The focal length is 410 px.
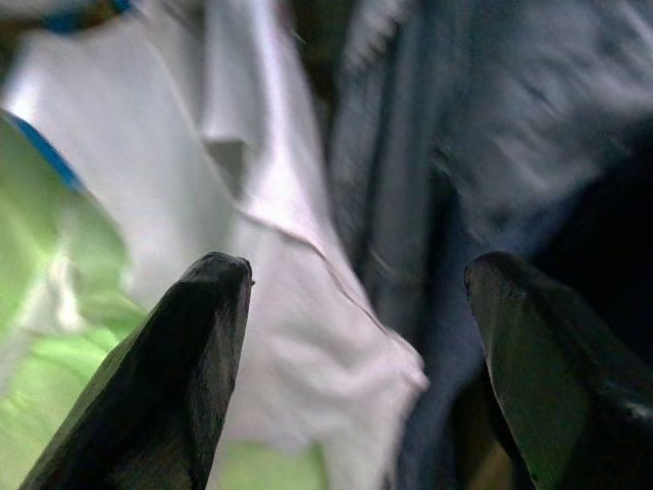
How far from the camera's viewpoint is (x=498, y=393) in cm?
8.9

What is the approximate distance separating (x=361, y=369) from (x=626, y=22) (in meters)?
0.210

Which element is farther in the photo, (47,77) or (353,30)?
(353,30)

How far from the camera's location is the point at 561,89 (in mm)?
161

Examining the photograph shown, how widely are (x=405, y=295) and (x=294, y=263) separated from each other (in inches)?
6.76

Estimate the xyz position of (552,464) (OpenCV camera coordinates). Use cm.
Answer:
(3.7, 3.7, 6.8)

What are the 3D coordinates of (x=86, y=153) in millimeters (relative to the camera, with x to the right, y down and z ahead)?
(-137, -49, 234)

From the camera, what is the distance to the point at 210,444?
0.255ft

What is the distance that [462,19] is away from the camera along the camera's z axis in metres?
0.217

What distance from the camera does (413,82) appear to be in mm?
264

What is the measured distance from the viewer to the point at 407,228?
12.27 inches

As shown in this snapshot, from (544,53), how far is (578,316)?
0.456 feet

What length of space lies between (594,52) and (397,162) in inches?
6.19

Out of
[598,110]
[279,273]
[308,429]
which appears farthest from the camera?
[308,429]

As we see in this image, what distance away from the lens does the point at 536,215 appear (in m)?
0.193

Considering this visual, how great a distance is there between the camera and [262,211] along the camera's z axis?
18.1cm

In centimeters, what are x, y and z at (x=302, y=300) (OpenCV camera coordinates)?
(-1.2, 3.1, 21.2)

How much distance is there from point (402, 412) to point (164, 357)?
291 millimetres

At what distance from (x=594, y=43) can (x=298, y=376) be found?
0.215m

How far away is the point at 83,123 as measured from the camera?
0.764 feet

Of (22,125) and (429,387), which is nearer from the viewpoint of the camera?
(22,125)

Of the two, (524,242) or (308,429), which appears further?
(308,429)

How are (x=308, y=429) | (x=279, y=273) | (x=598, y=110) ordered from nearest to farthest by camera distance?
(x=598, y=110), (x=279, y=273), (x=308, y=429)
